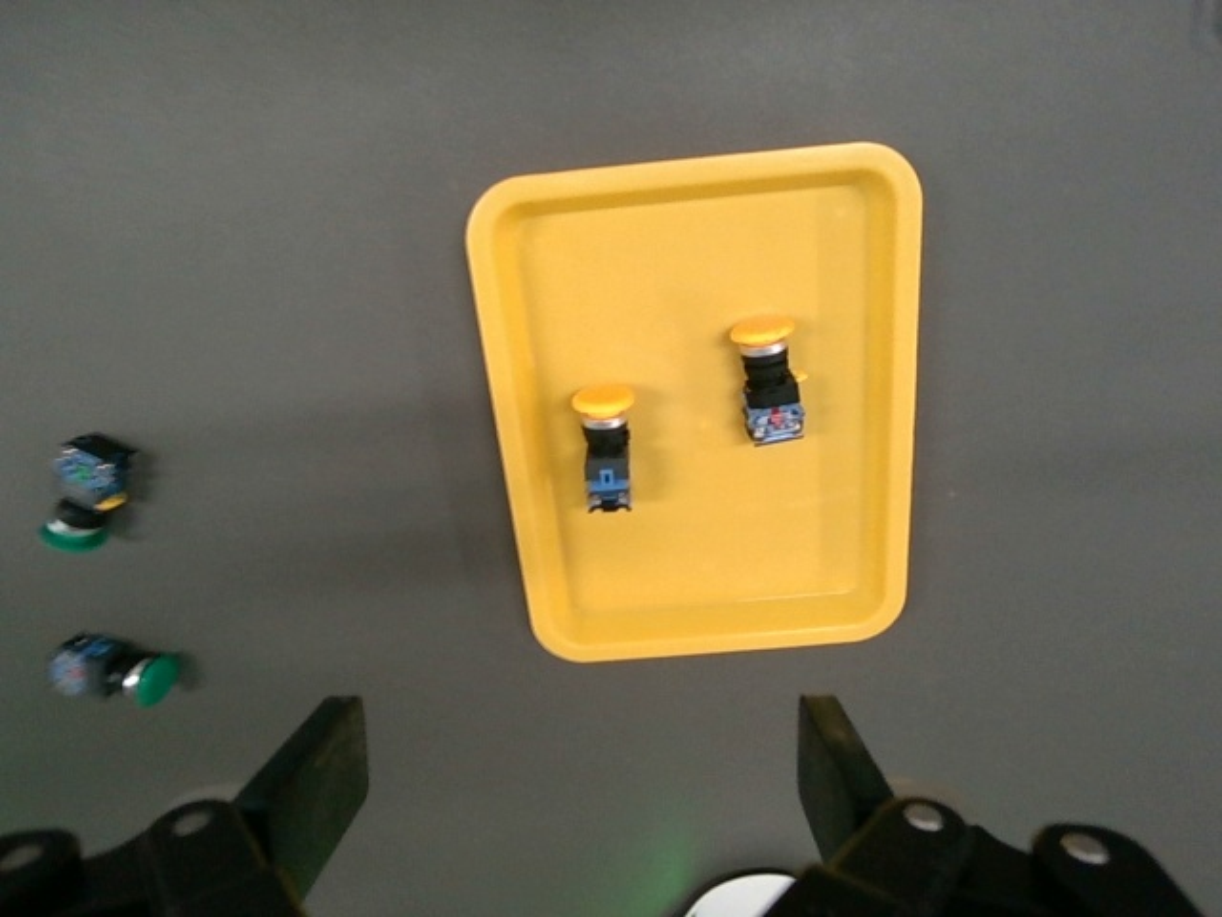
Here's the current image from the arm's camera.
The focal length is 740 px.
width of the yellow tray at pixel x=613, y=276 (centimetres) = 26.5
camera depth of the yellow tray at pixel x=613, y=276 (centimetres) = 46.9
camera-to-yellow button at pixel x=600, y=402 distance (centimetres) = 46.7
